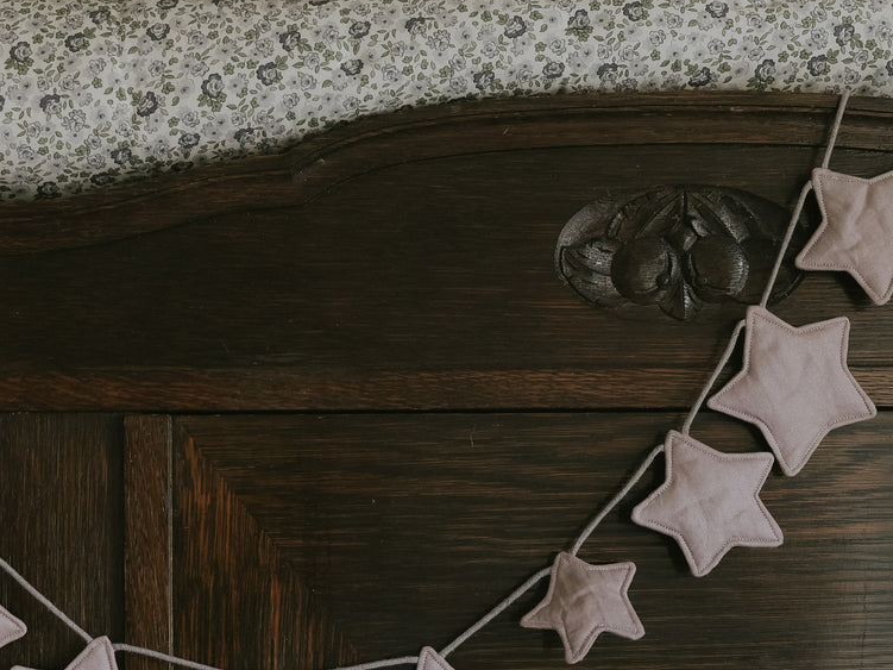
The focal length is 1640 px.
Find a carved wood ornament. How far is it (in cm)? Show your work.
Pixel: (675, 251)
Edges: (555, 260), (806, 237)
Apparent span = √((806 − 555)² + (260 − 237)²) = 252 px
Real span ≈ 16.3 cm
Distance from the camera = focal length × real span ÷ apparent span = 1640 × 16.3 ÷ 252 = 106.1 cm
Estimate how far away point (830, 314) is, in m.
1.073
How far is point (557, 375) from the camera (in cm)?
105.8
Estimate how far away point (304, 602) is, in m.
1.067
